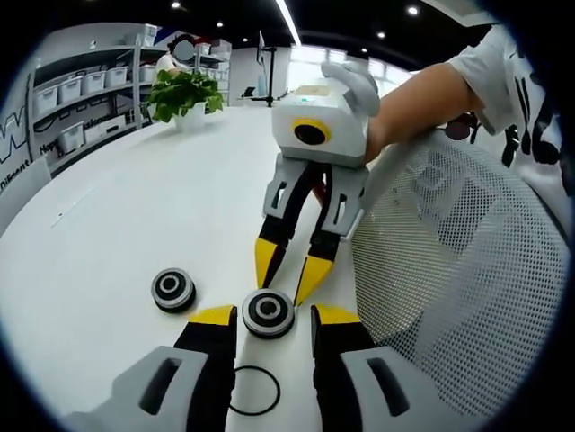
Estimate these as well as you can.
From the look of it, point (240, 242) is 0.220 m from the camera.
From the look of it, point (182, 134) is 0.638 m from the camera.
From the look of it, point (204, 83) is 0.589 m from the camera.
From the look of it, point (286, 367) is 0.117 m from the camera.
From the look of it, point (243, 379) is 0.106 m from the camera.
From the look of it, point (325, 315) is 0.090 m from the camera.
